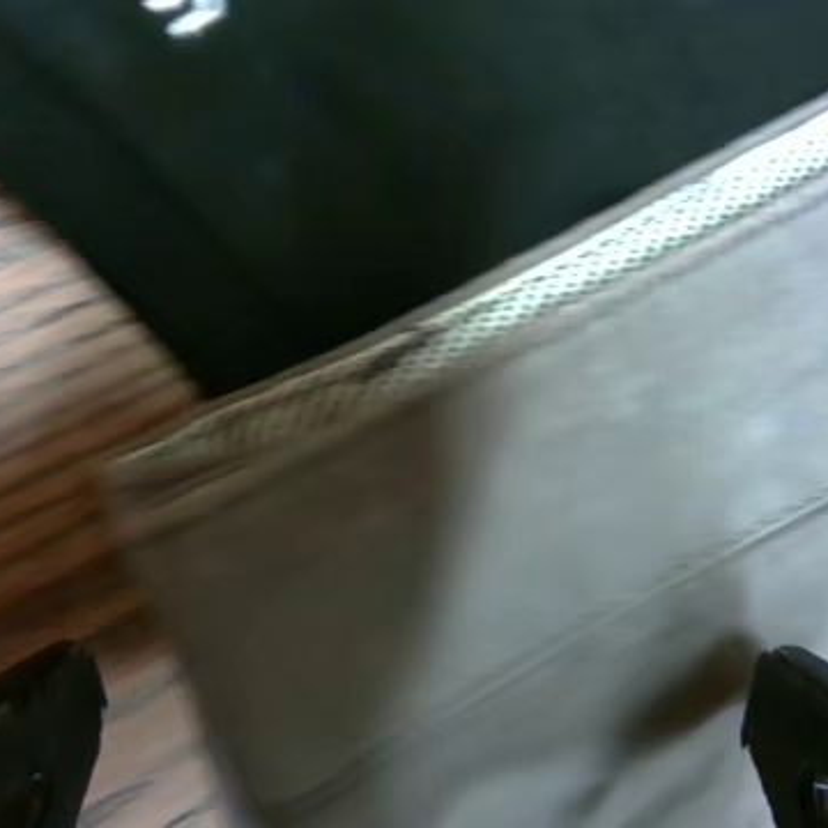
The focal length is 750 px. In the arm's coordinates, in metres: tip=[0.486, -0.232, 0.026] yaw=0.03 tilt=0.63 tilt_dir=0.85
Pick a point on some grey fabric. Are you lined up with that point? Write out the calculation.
Grey fabric: pixel (822, 451)
Spot straight below the gripper: (422, 684)
Error right in the picture ≈ 0.049 m
Error up in the picture ≈ 0.030 m
Picture right, in the arm's axes = (cos(yaw), sin(yaw)) = (cos(0.03), sin(0.03)) = (1.000, 0.030)
Picture up, in the arm's axes = (-sin(yaw), cos(yaw)) = (-0.030, 1.000)
Move = error right × picture right + error up × picture up = 0.049 × (1.000, 0.030) + 0.030 × (-0.030, 1.000) = (0.048, 0.031) m
Target = tip + move = (0.486, -0.232) + (0.048, 0.031) = (0.534, -0.201) m
Distance to move = √(0.048² + 0.031²) = 0.057 m
Lined up (within 0.02 m)? 0.057 ≥ 0.02, so no
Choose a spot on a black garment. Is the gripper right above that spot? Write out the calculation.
Black garment: pixel (288, 169)
Spot straight below the gripper: (422, 684)
Error right in the picture ≈ -0.016 m
Error up in the picture ≈ 0.067 m
Picture right, in the arm's axes = (cos(yaw), sin(yaw)) = (cos(0.03), sin(0.03)) = (1.000, 0.030)
Picture up, in the arm's axes = (-sin(yaw), cos(yaw)) = (-0.030, 1.000)
Move = error right × picture right + error up × picture up = -0.016 × (1.000, 0.030) + 0.067 × (-0.030, 1.000) = (-0.018, 0.067) m
Target = tip + move = (0.486, -0.232) + (-0.018, 0.067) = (0.468, -0.165) m
Distance to move = √((-0.018)² + 0.067²) = 0.069 m
Lined up (within 0.02 m)? 0.069 ≥ 0.02, so no
